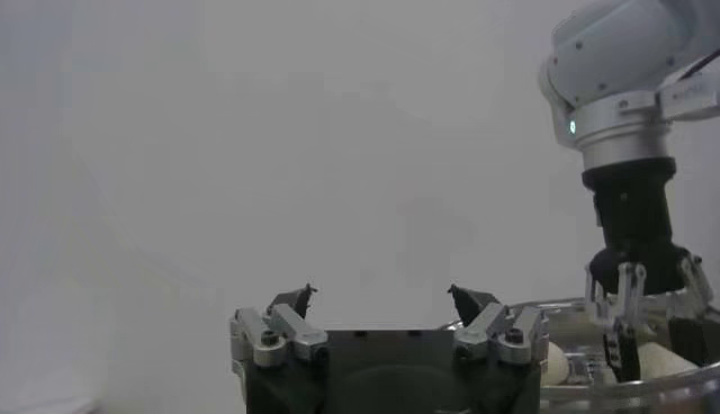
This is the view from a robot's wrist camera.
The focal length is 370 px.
### How much more remote from the camera is point (88,282) than point (608,61)? Round it.
Around 38 cm deeper.

### Figure out whether point (181,236) or point (550,69) is nearer the camera.
Closer: point (550,69)

### How far into the scene is point (232,68), counting from the camera? Round it.
Its depth is about 71 cm.

### Estimate the camera's range to point (106,134). Round it.
Roughly 69 cm from the viewpoint.

### how far away is point (75,344) from the camera in this shot
Round it.
Depth: 68 cm.

### Say how far point (88,282) is from point (106,134). Round it.
Somewhere around 28 cm.

